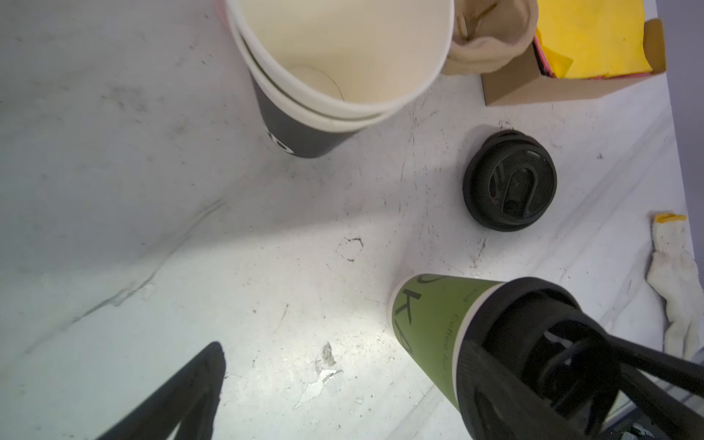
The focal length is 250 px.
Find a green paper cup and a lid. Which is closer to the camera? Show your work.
Green paper cup: at (433, 303), depth ≈ 16.3 cm
Lid: at (509, 185), depth ≈ 23.7 cm
Compare the depths: 16.3 < 23.7
Closer: green paper cup
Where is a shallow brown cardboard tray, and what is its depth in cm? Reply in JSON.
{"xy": [517, 84], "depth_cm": 23.5}
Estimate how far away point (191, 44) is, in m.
0.185
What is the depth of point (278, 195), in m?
0.200
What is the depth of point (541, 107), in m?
0.295
